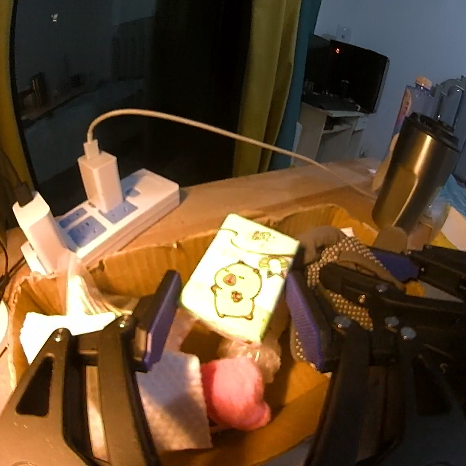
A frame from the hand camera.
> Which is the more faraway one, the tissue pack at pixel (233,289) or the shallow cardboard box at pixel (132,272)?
The shallow cardboard box.
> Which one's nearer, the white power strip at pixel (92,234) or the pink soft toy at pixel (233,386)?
The pink soft toy.
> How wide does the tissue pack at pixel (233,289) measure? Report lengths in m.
0.045 m.
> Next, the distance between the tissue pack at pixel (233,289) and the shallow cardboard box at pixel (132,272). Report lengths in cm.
6.9 cm.
